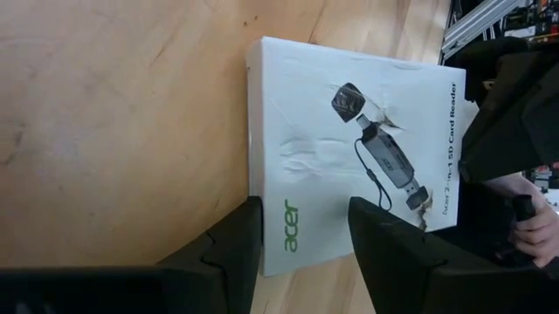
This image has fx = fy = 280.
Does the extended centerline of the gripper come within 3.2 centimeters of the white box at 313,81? no
